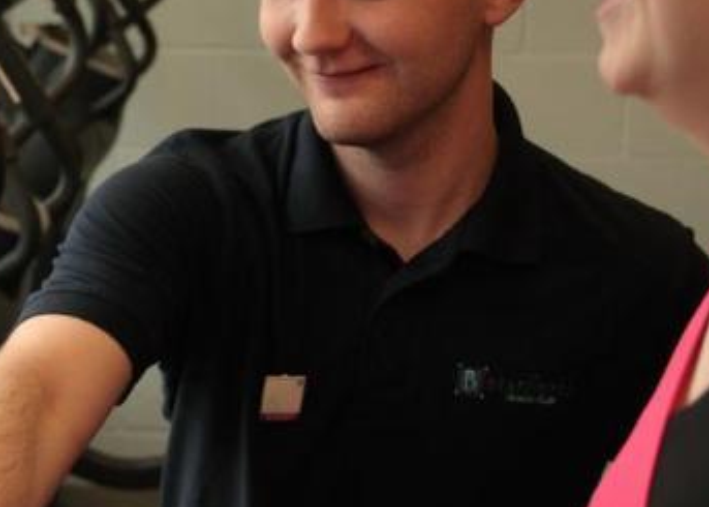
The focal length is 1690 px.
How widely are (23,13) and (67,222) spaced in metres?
0.88

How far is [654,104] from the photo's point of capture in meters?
0.89

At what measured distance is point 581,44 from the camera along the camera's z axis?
11.9 ft

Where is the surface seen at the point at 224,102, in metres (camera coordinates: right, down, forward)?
(-0.28, -0.33, 3.66)

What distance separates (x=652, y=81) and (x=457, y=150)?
64cm

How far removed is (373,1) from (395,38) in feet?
0.12

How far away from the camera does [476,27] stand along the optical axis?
1511mm

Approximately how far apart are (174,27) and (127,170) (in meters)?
2.20

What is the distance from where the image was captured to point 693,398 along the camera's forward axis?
933 mm

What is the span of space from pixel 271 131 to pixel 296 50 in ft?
0.53

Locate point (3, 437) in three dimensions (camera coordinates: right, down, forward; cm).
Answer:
(-25, 13, 122)

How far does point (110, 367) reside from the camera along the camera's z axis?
1340mm

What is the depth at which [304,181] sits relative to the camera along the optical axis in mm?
1494

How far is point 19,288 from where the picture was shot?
211 centimetres

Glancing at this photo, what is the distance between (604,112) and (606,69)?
2806mm

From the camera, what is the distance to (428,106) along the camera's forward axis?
4.79ft

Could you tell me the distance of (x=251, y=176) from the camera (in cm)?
151

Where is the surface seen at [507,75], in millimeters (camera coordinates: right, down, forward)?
(327, -382, 3642)
